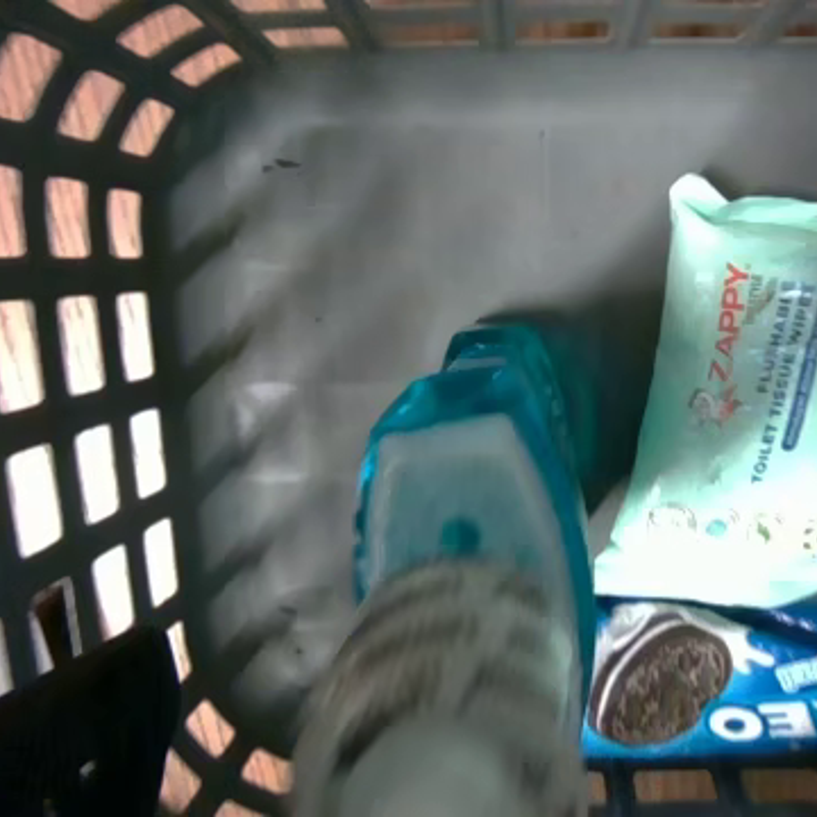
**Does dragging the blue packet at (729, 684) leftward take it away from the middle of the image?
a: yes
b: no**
b

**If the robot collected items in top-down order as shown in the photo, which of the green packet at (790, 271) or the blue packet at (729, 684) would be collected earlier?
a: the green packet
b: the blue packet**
a

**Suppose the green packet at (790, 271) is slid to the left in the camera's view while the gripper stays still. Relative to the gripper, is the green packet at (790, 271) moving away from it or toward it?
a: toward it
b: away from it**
a

